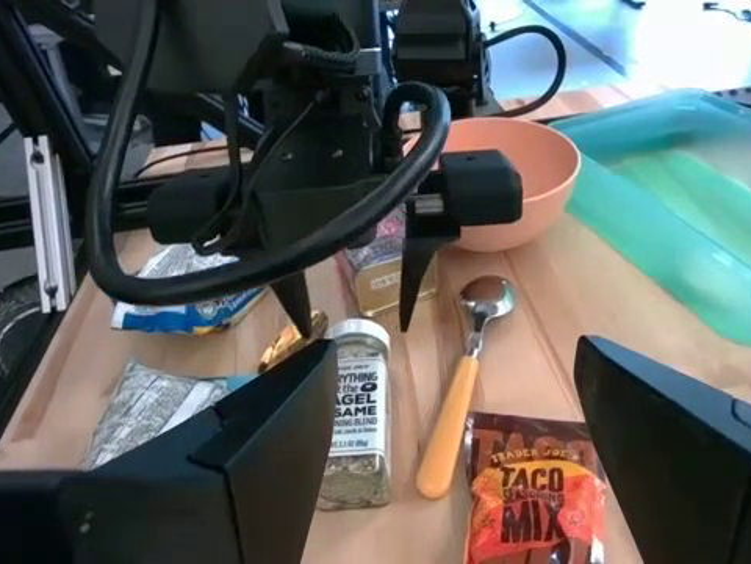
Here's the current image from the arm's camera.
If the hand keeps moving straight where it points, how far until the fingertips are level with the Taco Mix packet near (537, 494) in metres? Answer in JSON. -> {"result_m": 0.110}
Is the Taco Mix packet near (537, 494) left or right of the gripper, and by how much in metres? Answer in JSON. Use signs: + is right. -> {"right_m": 0.049}
